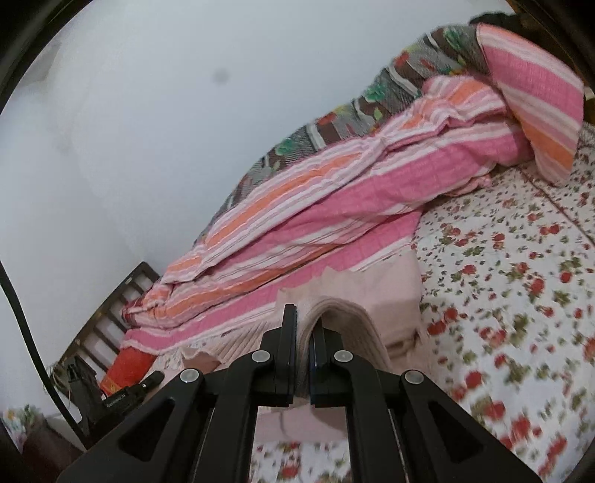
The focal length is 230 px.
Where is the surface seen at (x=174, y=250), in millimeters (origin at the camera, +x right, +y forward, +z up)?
(-677, 1083, 12)

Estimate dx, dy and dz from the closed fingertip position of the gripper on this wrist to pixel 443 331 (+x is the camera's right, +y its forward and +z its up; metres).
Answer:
(0.155, 0.079, -0.051)

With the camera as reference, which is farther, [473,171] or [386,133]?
[386,133]

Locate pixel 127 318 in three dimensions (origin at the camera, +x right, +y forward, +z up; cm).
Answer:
(-83.0, 82.6, -31.0)

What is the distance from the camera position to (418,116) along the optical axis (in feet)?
1.18

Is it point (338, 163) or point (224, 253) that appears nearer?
point (338, 163)

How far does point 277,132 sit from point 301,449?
0.75 m

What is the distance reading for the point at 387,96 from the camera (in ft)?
1.38

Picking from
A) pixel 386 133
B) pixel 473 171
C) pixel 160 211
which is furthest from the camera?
pixel 160 211

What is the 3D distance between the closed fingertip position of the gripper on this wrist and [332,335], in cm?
3.8

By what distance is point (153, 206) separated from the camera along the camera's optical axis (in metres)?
0.95

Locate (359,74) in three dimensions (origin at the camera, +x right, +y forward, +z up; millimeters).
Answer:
(154, 468, 485)

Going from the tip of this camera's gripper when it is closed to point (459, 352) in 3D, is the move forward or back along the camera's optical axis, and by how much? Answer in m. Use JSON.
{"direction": "forward", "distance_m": 0.044}

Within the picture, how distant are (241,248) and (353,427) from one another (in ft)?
1.73

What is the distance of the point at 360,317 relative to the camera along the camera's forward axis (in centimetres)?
11.0

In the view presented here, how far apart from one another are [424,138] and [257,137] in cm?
52.2

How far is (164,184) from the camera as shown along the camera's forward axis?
866 mm

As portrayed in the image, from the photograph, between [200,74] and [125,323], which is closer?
[200,74]

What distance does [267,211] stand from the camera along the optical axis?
0.49 meters

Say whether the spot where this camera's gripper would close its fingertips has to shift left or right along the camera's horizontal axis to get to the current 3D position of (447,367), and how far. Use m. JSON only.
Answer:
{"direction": "right", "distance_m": 0.141}

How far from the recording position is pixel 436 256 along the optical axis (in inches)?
12.30

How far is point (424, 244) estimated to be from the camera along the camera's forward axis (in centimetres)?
35.5

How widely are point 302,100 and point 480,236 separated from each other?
1.877ft

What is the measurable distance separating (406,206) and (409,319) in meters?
0.24

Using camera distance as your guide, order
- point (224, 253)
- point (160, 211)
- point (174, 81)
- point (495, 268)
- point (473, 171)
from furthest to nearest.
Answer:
point (160, 211) > point (174, 81) > point (224, 253) > point (473, 171) > point (495, 268)

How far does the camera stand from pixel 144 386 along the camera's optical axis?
0.23m

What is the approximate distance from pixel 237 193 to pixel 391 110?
471 millimetres
